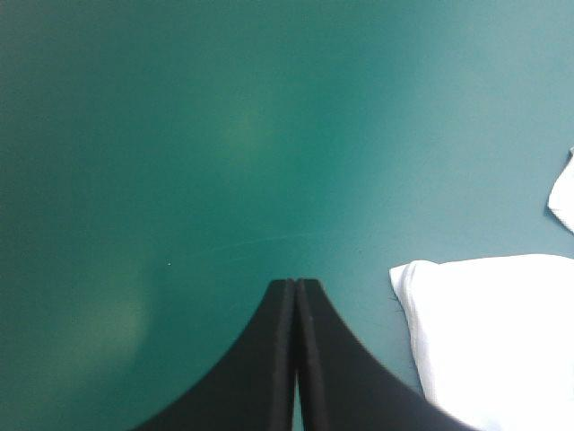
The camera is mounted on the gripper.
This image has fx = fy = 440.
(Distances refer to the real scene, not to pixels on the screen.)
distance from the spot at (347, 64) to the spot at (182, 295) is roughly twenty-eight centimetres
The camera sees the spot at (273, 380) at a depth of seven centimetres.
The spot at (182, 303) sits thirty-nine centimetres from the camera.
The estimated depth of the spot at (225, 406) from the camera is seven centimetres.
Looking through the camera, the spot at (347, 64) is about forty-six centimetres away.
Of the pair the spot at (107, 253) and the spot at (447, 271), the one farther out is the spot at (107, 253).
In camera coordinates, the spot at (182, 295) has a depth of forty centimetres.
